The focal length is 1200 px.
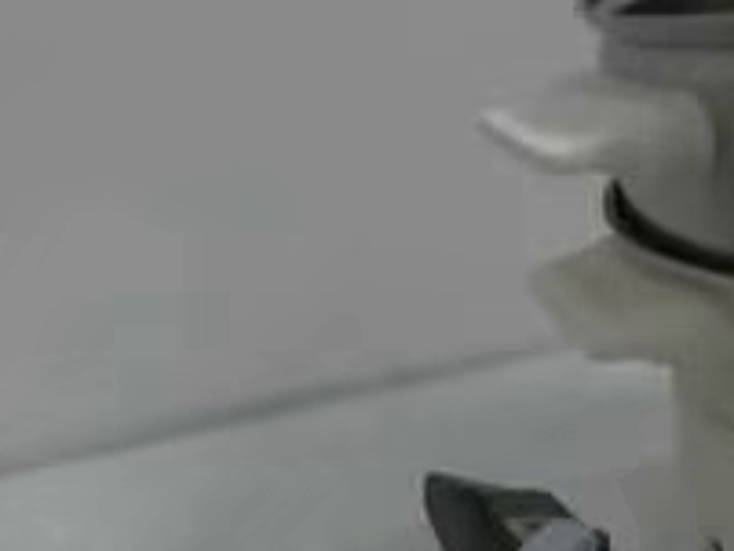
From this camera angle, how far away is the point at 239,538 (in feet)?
1.909

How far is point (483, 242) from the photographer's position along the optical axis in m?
0.716

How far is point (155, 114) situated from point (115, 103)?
0.077 feet

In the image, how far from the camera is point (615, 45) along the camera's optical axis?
1.242 ft

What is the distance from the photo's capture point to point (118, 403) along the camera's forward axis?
0.710 meters

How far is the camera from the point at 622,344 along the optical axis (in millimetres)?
371

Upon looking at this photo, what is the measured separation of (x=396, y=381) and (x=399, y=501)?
14.6cm

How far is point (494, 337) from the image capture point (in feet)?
2.406

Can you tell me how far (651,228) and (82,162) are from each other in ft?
1.231

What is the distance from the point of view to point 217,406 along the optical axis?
719 millimetres

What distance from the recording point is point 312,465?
0.645 m

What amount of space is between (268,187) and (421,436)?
161mm

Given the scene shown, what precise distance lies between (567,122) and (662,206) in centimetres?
3.8

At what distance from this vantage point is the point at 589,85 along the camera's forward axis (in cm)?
38.7

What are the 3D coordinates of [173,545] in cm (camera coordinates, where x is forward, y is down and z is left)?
(58.2, 13.1, 9.5)

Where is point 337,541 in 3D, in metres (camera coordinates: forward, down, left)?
(0.565, 0.122, 0.016)

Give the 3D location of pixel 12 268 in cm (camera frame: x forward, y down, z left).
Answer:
(67.8, -0.4, 20.6)
